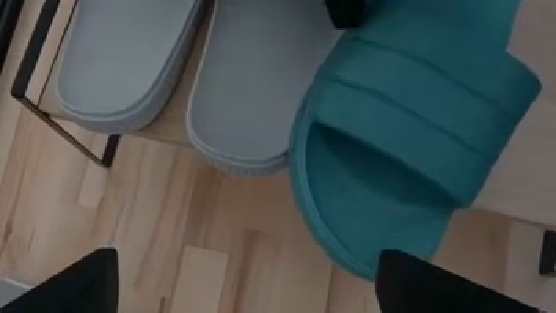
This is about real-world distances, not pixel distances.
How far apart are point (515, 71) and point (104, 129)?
24.0cm

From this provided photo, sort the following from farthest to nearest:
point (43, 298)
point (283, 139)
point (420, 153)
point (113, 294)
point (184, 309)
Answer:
point (184, 309) → point (283, 139) → point (420, 153) → point (113, 294) → point (43, 298)

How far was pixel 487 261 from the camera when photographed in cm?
45.7

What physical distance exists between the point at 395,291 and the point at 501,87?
20.3 centimetres

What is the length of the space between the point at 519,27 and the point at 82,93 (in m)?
0.287

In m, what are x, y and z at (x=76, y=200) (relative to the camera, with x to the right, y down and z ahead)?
(-0.202, 0.044, 0.483)

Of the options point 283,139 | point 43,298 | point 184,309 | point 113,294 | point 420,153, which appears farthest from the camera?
point 184,309

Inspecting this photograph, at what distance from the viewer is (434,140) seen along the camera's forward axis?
0.270 metres

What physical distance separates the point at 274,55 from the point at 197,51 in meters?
0.058

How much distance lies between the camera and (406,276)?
0.316ft

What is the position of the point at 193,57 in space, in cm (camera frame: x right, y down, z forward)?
(-5.9, -6.8, 35.0)

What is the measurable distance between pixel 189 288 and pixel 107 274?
38.1 centimetres

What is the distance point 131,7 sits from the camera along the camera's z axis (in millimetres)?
340

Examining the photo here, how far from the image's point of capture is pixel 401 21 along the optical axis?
0.279 meters

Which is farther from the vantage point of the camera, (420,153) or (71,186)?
(71,186)

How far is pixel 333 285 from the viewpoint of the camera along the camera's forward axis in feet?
1.486

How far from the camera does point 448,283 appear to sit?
0.293 feet

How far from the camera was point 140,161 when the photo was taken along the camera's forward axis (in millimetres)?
494

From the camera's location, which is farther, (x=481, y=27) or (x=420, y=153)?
(x=481, y=27)

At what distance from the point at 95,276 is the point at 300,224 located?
390 mm

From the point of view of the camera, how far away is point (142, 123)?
0.334 meters

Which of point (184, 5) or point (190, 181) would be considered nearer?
point (184, 5)

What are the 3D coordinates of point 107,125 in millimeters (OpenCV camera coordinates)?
(-112, -21, 324)
